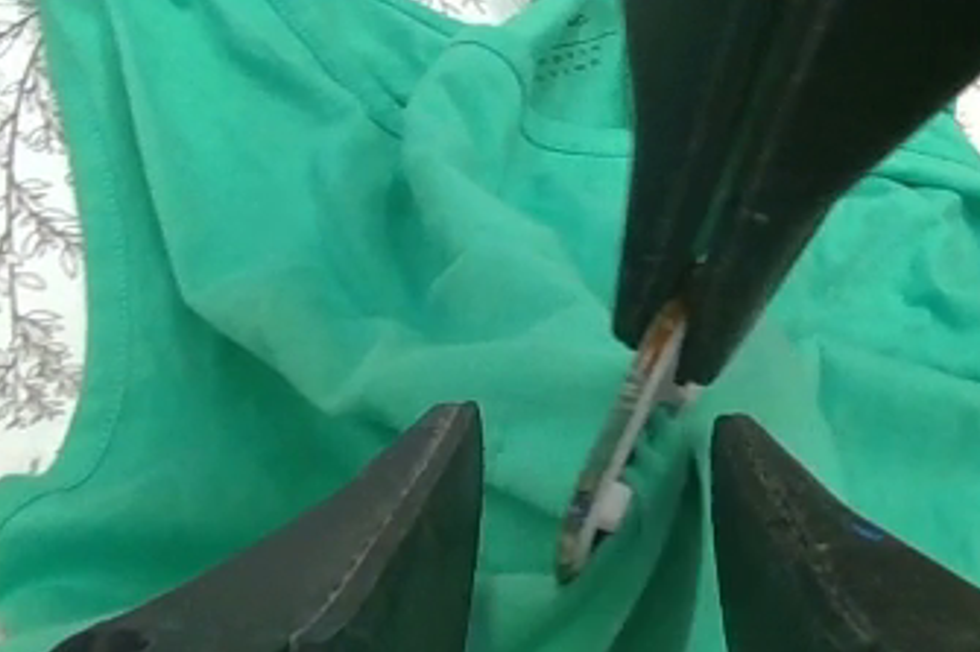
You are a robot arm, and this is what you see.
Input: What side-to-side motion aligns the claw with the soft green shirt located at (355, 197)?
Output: Left by 6.6 centimeters.
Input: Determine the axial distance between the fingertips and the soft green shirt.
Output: 13.6 centimeters.
